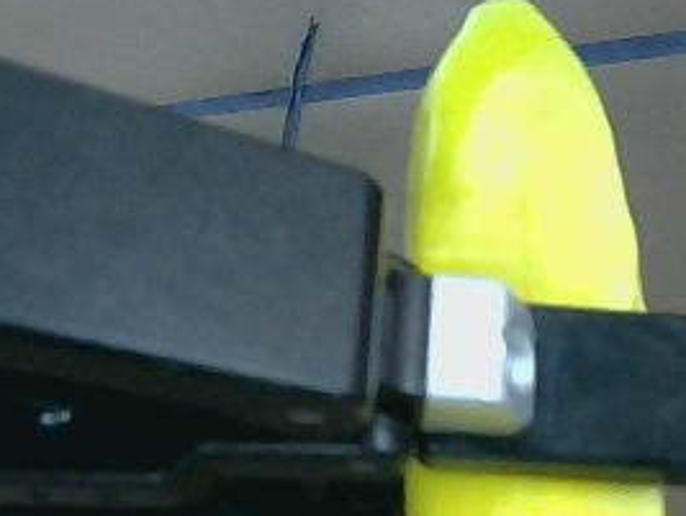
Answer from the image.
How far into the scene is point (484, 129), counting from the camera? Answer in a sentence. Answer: The range from the camera to point (484, 129) is 0.166 meters.
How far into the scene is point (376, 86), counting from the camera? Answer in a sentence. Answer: The range from the camera to point (376, 86) is 0.562 meters.
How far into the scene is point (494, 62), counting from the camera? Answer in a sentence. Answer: The range from the camera to point (494, 62) is 0.170 meters.
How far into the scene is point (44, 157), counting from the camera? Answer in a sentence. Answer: The range from the camera to point (44, 157) is 0.124 meters.
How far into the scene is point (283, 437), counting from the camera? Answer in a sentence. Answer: The range from the camera to point (283, 437) is 0.140 meters.
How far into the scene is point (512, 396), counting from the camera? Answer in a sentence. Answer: The range from the camera to point (512, 396) is 0.138 meters.
